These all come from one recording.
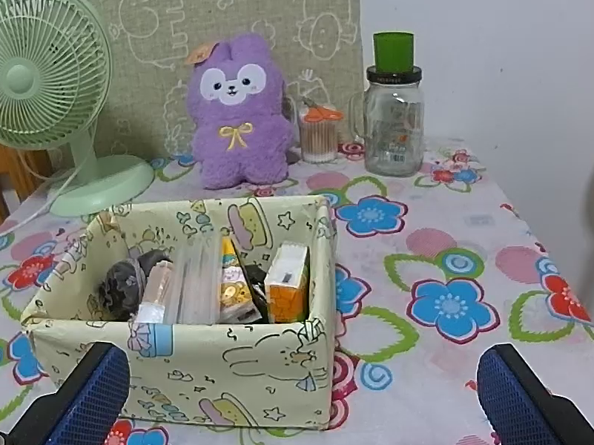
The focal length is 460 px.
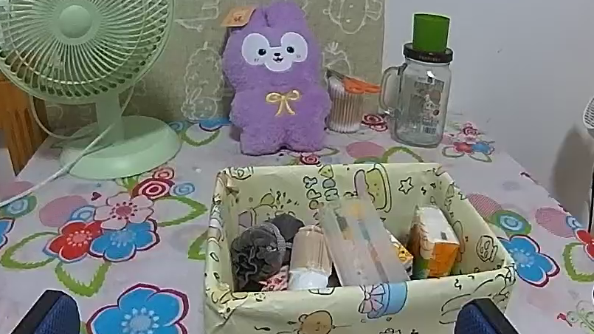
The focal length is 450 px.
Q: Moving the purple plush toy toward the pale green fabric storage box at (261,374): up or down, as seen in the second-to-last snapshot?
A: Down.
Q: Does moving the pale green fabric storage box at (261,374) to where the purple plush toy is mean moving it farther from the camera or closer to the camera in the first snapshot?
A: Farther.
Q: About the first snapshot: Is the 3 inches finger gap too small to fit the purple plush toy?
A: Yes.
